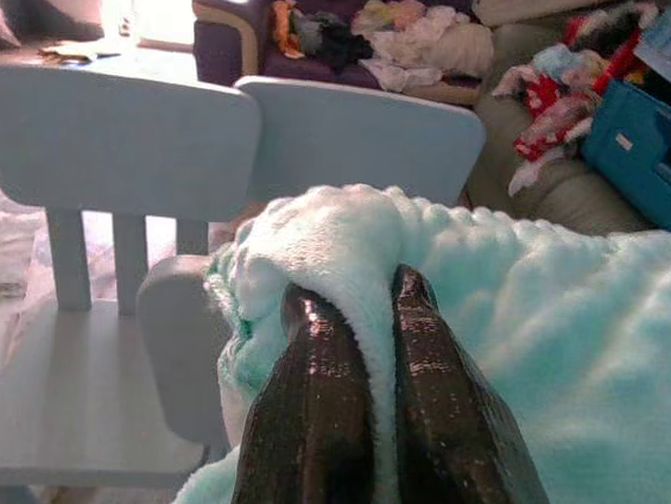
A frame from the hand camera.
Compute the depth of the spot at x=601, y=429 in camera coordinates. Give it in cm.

9 centimetres

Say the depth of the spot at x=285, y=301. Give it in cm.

9 centimetres

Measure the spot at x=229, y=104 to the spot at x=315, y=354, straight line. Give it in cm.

61 centimetres

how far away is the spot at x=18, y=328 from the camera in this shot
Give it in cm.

104 centimetres

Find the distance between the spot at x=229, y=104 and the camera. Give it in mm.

623 millimetres

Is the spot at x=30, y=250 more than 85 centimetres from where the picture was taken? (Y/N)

Y

